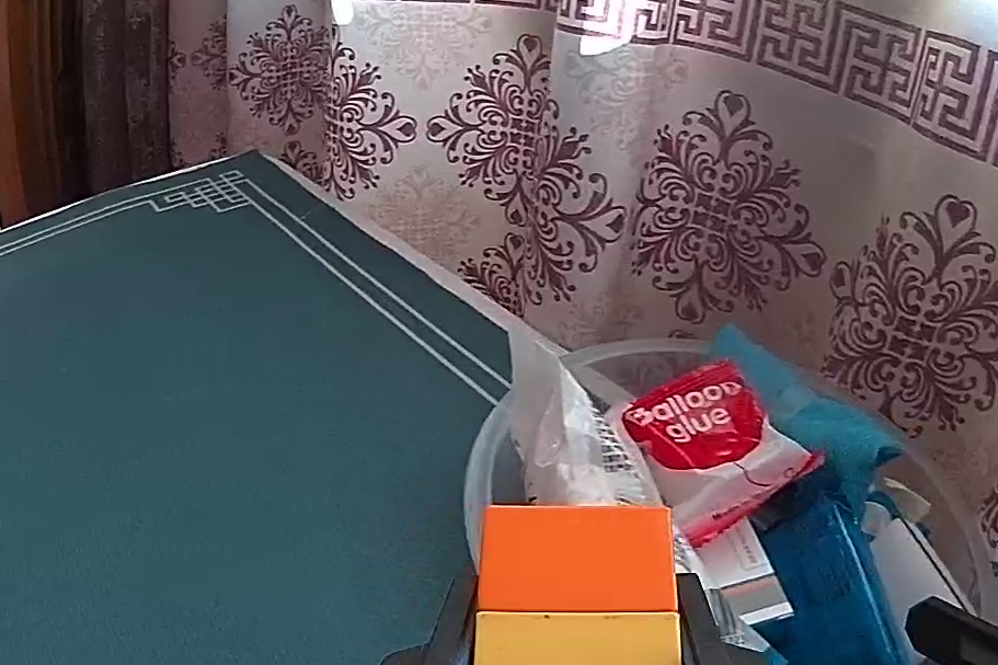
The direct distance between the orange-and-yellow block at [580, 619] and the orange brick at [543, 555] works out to 1.3 centimeters.
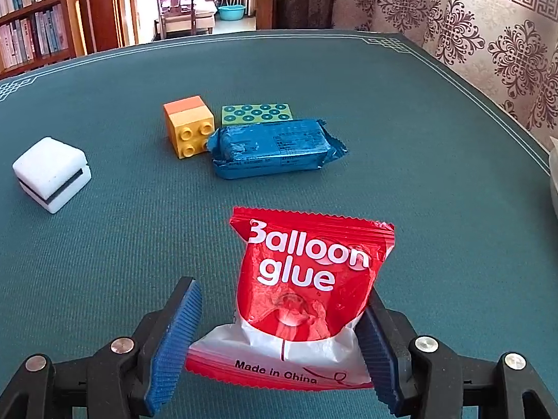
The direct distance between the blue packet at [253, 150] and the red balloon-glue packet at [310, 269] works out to 13.0 centimeters.
